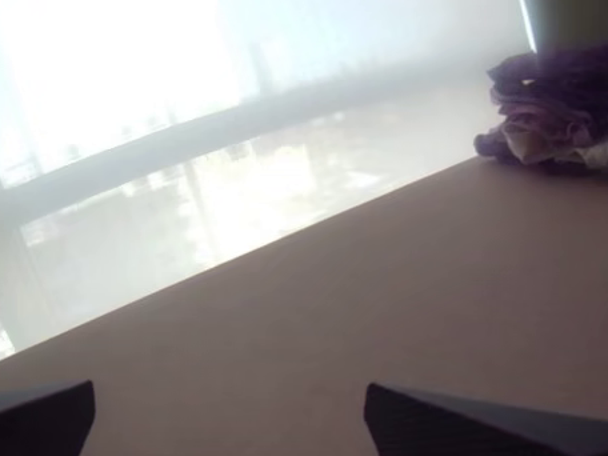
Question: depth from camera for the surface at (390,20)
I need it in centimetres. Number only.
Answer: 84.3

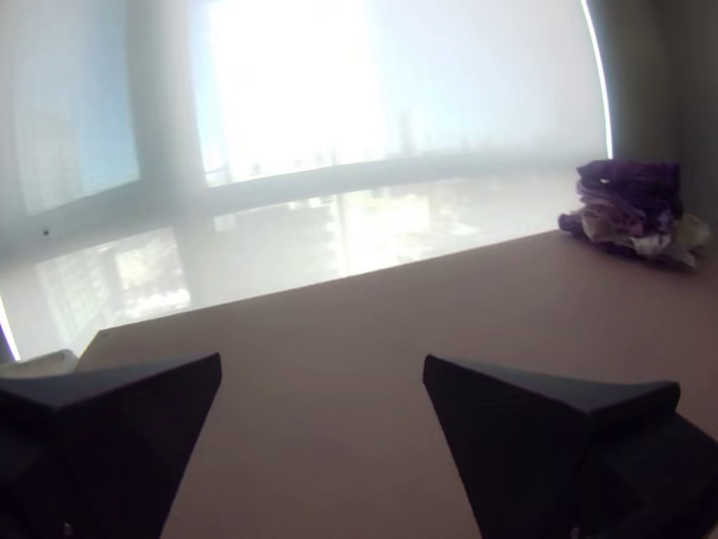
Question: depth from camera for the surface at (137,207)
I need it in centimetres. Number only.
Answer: 56.4

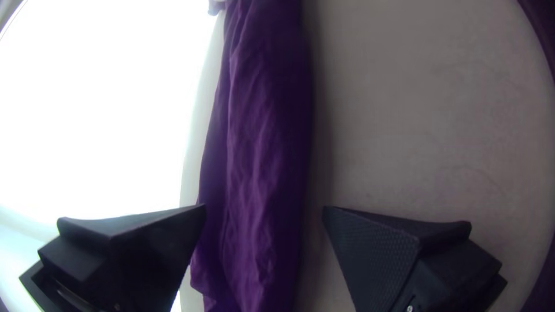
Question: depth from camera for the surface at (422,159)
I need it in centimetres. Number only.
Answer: 7.9

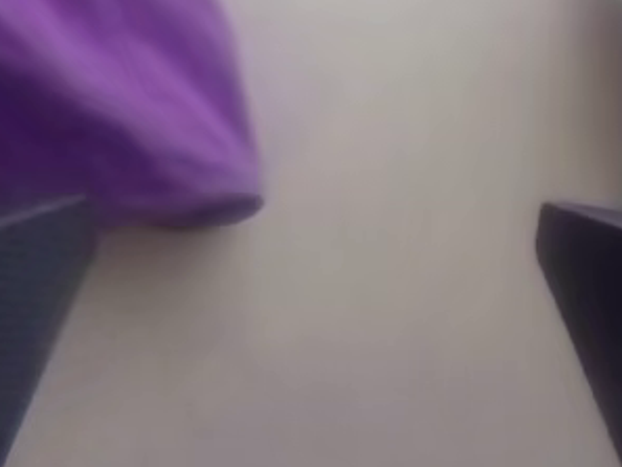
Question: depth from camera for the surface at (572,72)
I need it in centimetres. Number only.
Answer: 30.2

